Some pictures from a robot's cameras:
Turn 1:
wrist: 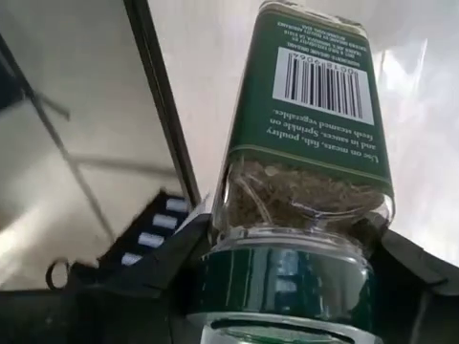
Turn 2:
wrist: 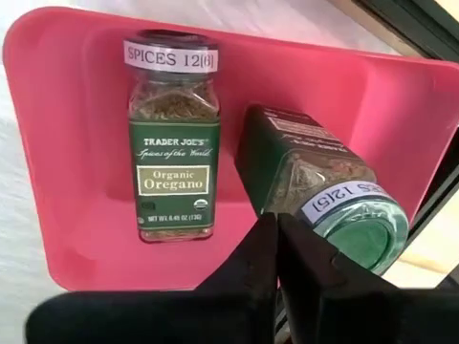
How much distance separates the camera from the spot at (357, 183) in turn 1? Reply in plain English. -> The spot at (357, 183) in turn 1 sits about 7.5 cm away.
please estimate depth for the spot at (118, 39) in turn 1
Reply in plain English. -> Somewhere near 118.2 cm.
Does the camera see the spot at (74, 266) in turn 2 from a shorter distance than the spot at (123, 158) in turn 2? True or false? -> true
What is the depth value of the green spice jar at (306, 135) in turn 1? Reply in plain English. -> 8.1 cm from the camera.
